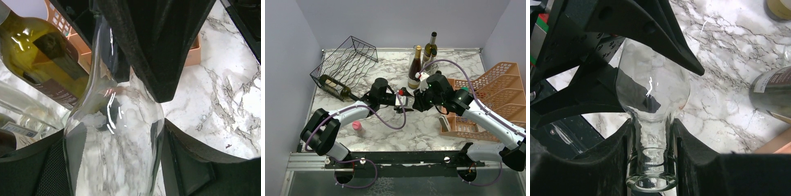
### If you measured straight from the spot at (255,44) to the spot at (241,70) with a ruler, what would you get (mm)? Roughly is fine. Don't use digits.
Sixty-one millimetres.

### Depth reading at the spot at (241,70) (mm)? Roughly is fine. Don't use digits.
Three hundred millimetres.

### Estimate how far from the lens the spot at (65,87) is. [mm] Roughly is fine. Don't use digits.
Two hundred twenty-four millimetres.

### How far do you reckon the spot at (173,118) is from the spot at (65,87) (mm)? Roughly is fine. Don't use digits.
One hundred eighty-one millimetres.

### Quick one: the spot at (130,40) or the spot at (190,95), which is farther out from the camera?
The spot at (190,95).

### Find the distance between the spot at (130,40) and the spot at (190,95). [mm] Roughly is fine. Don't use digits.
Two hundred sixty-six millimetres.

